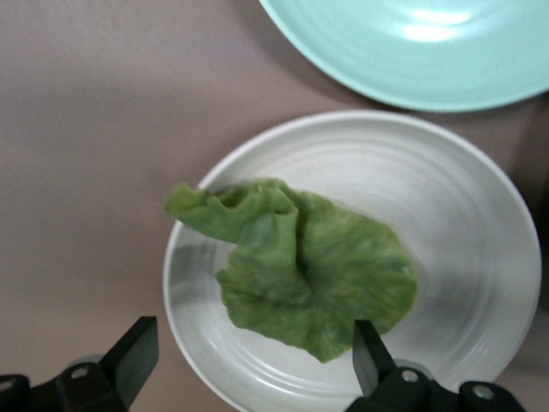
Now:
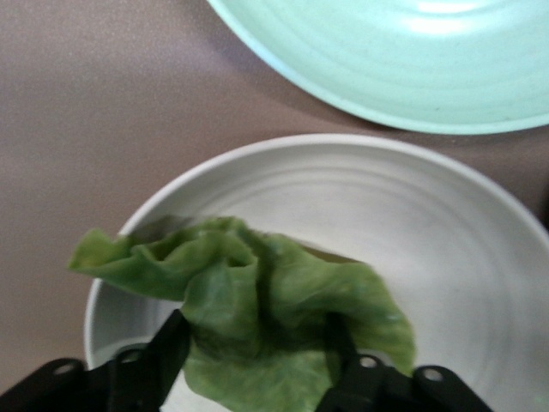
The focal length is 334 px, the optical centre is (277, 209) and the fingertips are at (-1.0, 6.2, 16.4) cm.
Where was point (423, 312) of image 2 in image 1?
[423, 255]
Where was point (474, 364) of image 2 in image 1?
[465, 298]
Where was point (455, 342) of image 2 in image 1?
[449, 279]
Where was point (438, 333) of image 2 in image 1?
[434, 272]
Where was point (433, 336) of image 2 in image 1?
[430, 274]
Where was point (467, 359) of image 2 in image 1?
[458, 294]
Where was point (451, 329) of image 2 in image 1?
[445, 269]
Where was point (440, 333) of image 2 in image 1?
[436, 272]
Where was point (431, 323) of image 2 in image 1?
[429, 264]
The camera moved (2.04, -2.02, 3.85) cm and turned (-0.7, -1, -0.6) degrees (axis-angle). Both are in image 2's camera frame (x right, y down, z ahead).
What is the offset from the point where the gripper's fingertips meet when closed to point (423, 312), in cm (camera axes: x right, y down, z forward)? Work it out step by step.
In image 1: (423, 255)
Lens distortion: small
With the camera's turn undone = (423, 255) rotated by (0.7, 1, 0.6) degrees = (429, 253)
Shift in y = 253 − 312 = -59 px
Pixels from centre = 253 − 209 = 44 px
Depth = (focal length × move down − pixels from centre × move ahead) ÷ shift = (334 × (-2.02) − 44 × 3.85) ÷ (-59) = (-674.68 − 169.4) ÷ (-59) = -844.08 ÷ (-59) = 14.3 cm
Right of the camera = (x − centre x) × depth ÷ focal length = (423 − 277) × 14.3 ÷ 334 = 6.3 cm
Down from the camera = (y − centre y) × depth ÷ focal length = (312 − 209) × 14.3 ÷ 334 = 4.4 cm
From the fingertips = (right, down, depth) − fingertips = (6.3, 4.4, 14.3) − (-1.0, 6.2, 16.4) = (7.3, -1.8, -2.1) cm
Would the fingertips close on that exact spot? no
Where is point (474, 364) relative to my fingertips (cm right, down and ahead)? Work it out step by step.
In image 1: (465, 298)
Lens distortion: small
With the camera's turn undone = (465, 298) rotated by (0.7, 1, 0.6) degrees = (471, 297)
Shift in y = 297 − 364 = -67 px
Pixels from centre = 297 − 209 = 88 px
Depth = (focal length × move down − pixels from centre × move ahead) ÷ shift = (334 × (-2.02) − 88 × 3.85) ÷ (-67) = (-674.68 − 338.8) ÷ (-67) = -1013.48 ÷ (-67) = 15.1 cm
Right of the camera ≈ 9.1 cm
Down from the camera ≈ 7.1 cm
From the fingertips = (right, down, depth) − fingertips = (9.1, 7.1, 15.1) − (-1.0, 6.2, 16.4) = (10.1, 0.9, -1.3) cm
Would the fingertips close on that exact spot? no
